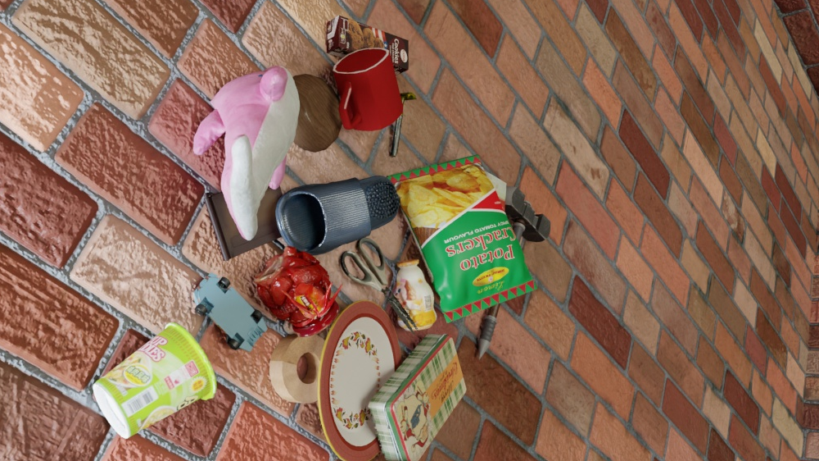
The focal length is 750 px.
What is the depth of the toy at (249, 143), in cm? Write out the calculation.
Opposite edges: (291, 74), (227, 209)
Physical size ≈ 18.8 cm
Apparent size = √((291 − 227)² + (209 − 74)²) = 149 px
Distance = focal length × physical size / apparent size = 750 × 18.8 / 149 = 94.6 cm
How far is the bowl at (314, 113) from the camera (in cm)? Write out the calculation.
Opposite edges: (317, 76), (318, 152)
Physical size ≈ 11.1 cm
Apparent size = √((318 − 317)² + (152 − 76)²) = 76 px
Distance = focal length × physical size / apparent size = 750 × 11.1 / 76 = 109.5 cm
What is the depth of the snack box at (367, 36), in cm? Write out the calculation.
Opposite edges: (325, 33), (408, 54)
Physical size ≈ 13.5 cm
Apparent size = √((408 − 325)² + (54 − 33)²) = 86 px
Distance = focal length × physical size / apparent size = 750 × 13.5 / 86 = 117.7 cm
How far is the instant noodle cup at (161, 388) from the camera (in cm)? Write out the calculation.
Opposite edges: (110, 424), (203, 350)
Physical size ≈ 13.4 cm
Apparent size = √((203 − 110)² + (424 − 350)²) = 119 px
Distance = focal length × physical size / apparent size = 750 × 13.4 / 119 = 84.5 cm
